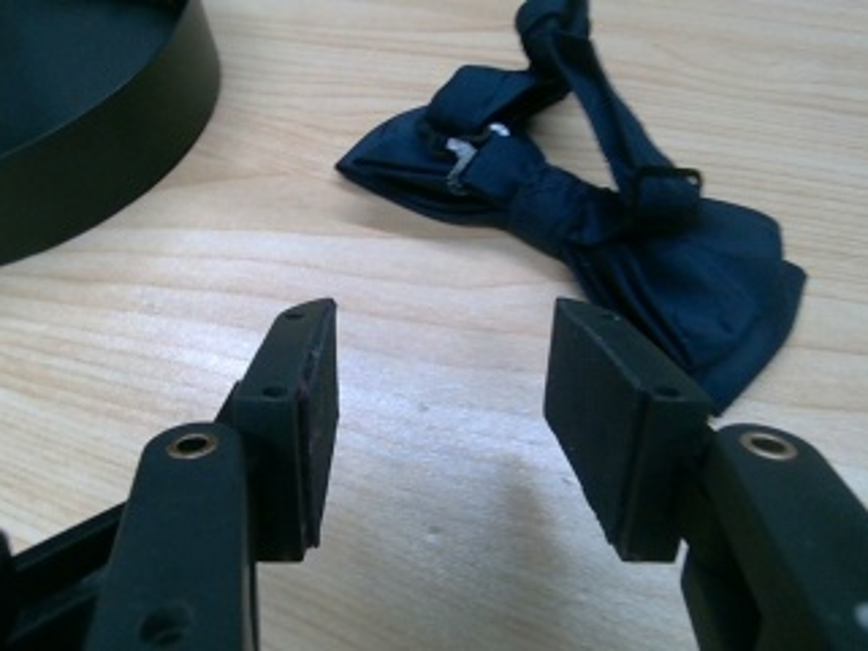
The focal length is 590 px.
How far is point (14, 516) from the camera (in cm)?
12.1
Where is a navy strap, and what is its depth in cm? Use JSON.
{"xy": [674, 253], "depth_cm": 12.8}
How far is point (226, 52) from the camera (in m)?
0.21
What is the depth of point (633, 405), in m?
0.07
